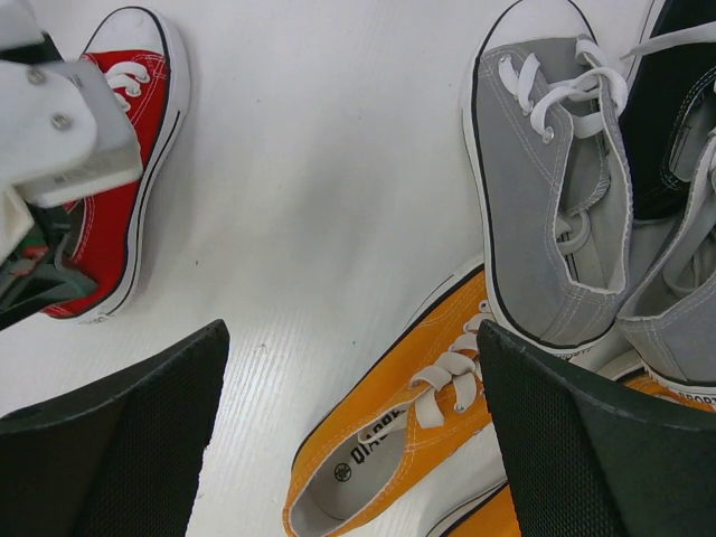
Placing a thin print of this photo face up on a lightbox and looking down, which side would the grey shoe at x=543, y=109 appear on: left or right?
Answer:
right
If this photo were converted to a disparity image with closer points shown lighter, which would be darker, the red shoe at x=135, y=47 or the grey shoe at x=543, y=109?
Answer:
the red shoe
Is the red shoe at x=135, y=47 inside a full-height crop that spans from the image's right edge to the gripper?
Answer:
no
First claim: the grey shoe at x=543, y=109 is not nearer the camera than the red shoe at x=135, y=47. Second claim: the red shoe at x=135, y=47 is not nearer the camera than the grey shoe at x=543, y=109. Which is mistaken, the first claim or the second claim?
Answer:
the first claim
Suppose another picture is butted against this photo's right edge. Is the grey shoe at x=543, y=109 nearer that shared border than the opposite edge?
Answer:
yes
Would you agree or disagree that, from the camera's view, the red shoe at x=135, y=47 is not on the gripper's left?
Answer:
disagree
